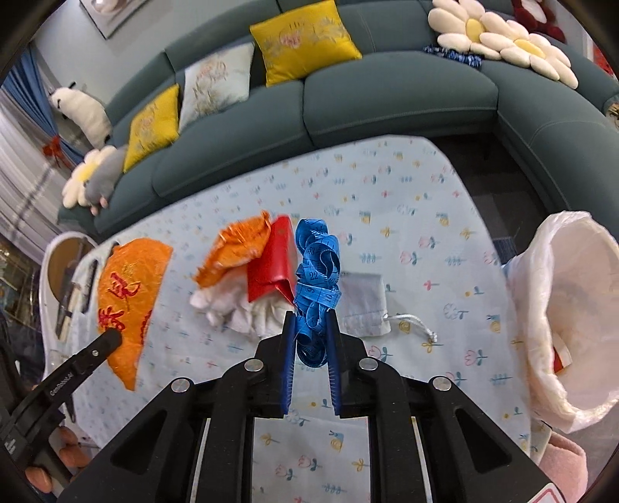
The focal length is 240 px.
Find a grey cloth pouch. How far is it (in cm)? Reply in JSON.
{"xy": [362, 306], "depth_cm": 21.8}
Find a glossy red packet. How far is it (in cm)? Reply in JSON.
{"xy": [269, 273], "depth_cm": 22.5}
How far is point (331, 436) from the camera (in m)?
0.184
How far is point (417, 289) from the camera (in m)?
0.230
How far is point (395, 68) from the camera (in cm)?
59.7
